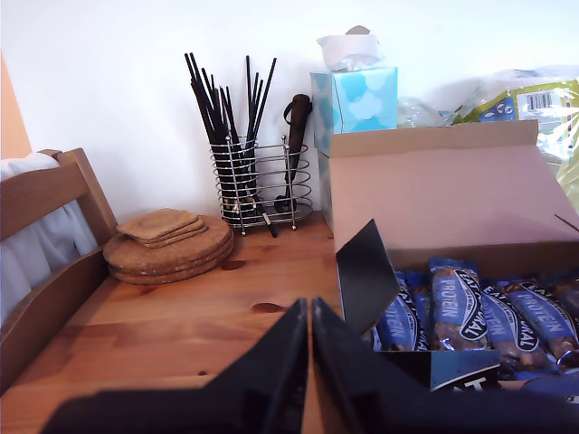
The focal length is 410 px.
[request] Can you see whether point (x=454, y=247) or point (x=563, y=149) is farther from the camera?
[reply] point (x=563, y=149)
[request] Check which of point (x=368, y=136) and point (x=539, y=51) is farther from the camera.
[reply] point (x=539, y=51)
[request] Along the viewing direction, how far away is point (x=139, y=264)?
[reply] 532 millimetres
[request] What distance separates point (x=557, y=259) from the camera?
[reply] 377 millimetres
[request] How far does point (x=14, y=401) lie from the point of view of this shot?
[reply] 356 millimetres
